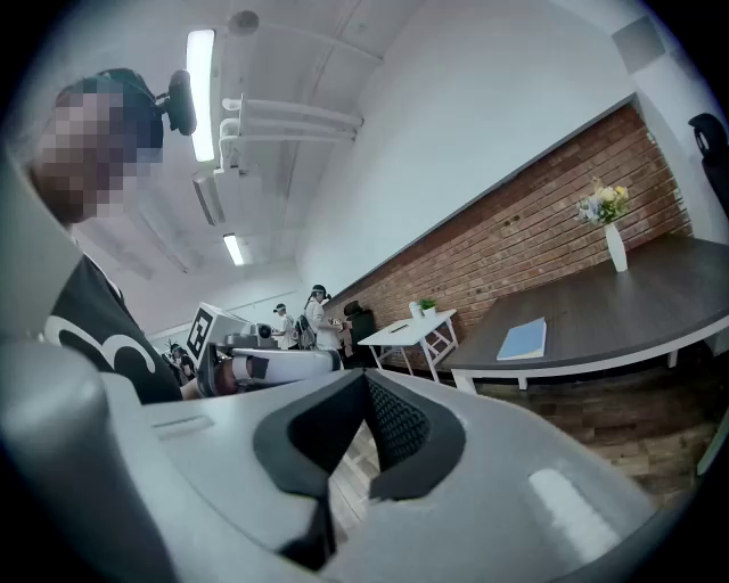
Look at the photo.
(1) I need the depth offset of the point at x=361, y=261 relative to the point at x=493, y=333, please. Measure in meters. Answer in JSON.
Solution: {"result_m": 1.45}
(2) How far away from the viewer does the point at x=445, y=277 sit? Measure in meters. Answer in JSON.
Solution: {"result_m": 1.36}
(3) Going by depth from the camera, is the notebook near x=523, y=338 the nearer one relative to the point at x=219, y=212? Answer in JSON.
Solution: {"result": true}
